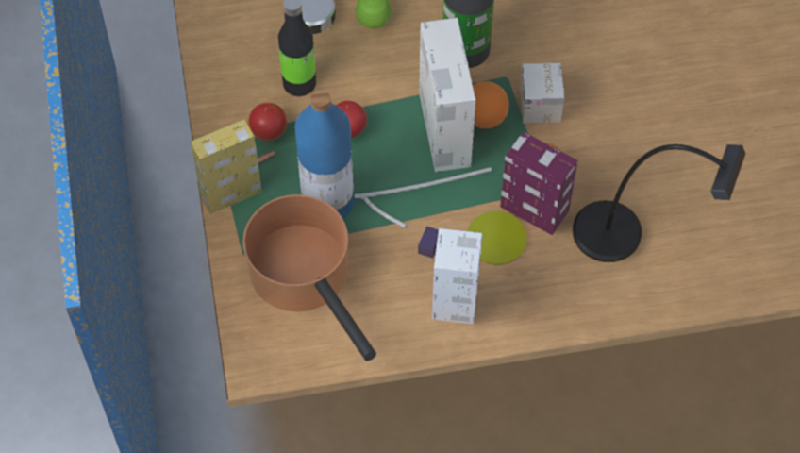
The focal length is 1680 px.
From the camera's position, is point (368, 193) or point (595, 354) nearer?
point (368, 193)

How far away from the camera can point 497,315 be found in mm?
2749

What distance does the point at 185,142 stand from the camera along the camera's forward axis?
12.146 feet

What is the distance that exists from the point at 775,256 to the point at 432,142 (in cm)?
60.7

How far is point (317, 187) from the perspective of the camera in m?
2.737

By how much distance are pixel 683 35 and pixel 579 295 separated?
1.882 feet

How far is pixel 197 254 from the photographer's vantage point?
356.1 cm

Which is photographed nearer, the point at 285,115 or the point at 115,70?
the point at 285,115

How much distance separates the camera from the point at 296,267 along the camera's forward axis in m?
2.789

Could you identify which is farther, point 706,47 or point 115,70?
point 115,70

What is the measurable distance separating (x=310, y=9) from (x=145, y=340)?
0.832m

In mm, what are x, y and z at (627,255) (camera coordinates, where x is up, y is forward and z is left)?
(-48, 2791, -380)

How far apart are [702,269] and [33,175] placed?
1.576 m

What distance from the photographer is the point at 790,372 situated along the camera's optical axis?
11.238 feet

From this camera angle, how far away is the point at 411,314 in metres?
2.750

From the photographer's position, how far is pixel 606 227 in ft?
9.202

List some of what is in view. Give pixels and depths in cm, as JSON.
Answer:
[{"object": "bottle", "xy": [296, 51], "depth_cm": 284.8}]

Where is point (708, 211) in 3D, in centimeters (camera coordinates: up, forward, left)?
(2.5, 284.9, -52.5)
